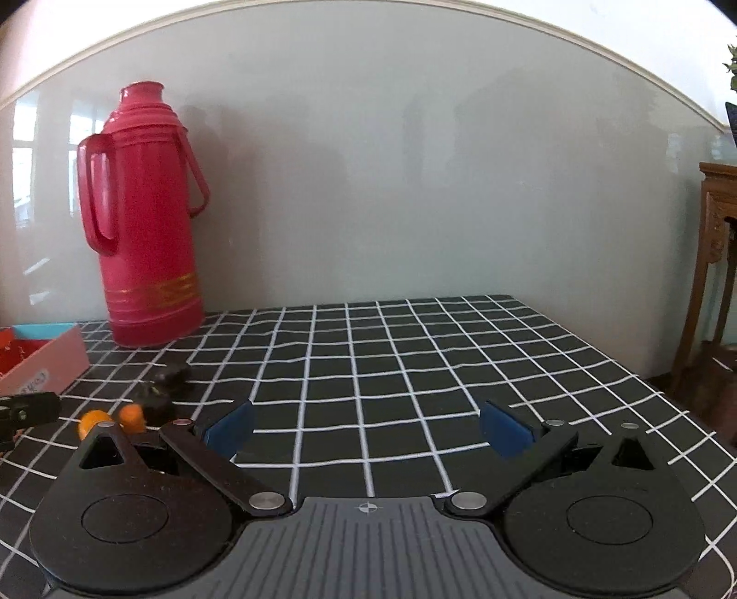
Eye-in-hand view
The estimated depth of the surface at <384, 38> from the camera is 41.6 centimeters.
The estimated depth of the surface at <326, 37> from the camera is 40.7 centimeters.
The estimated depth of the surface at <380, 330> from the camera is 42.3 centimeters.
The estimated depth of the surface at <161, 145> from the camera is 33.1 centimeters.
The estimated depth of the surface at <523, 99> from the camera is 46.3 centimeters.
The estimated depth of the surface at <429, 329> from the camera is 42.4 centimeters.
